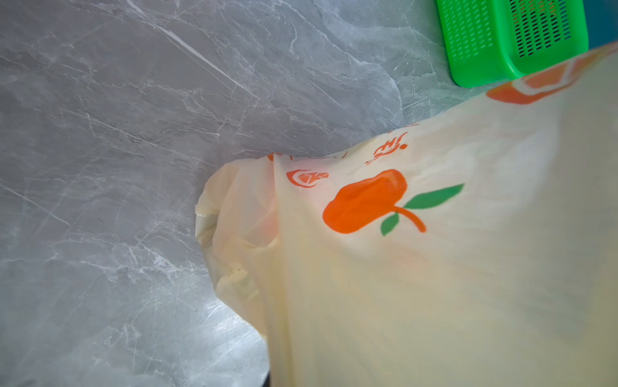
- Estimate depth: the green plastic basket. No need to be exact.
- Approx. 327 mm
